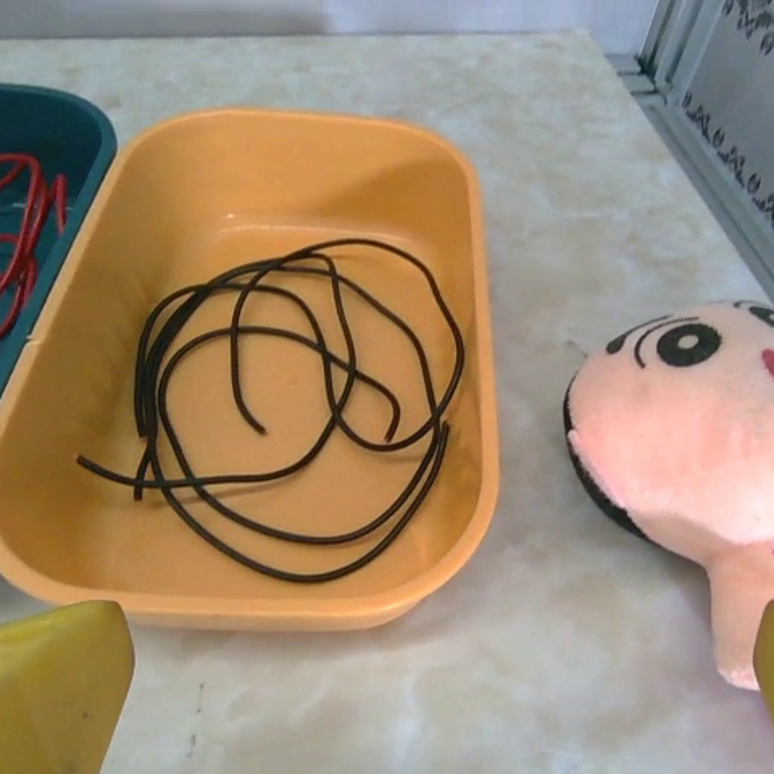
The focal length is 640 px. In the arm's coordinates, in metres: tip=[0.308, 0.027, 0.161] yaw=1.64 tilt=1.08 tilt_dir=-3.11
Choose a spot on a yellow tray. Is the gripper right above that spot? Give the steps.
Yellow tray: pixel (481, 371)
Spot straight below the gripper: (410, 757)
Gap right in the image ~ 0.020 m
Gap up in the image ~ 0.117 m
Image right, in the arm's axes = (cos(yaw), sin(yaw)) = (cos(1.64), sin(1.64)) = (-0.069, 0.998)
Image up, in the arm's axes = (-sin(yaw), cos(yaw)) = (-0.998, -0.069)
Move = gap right * image right + gap up * image up = 0.020 * (-0.069, 0.998) + 0.117 * (-0.998, -0.069) = (-0.118, 0.012) m
Goal = tip + move = (0.308, 0.027) + (-0.118, 0.012) = (0.190, 0.039) m
Distance to move = sqrt((-0.118)**2 + 0.012**2) = 0.119 m
Lined up (within 0.02 m)? 0.119 >= 0.02, so no
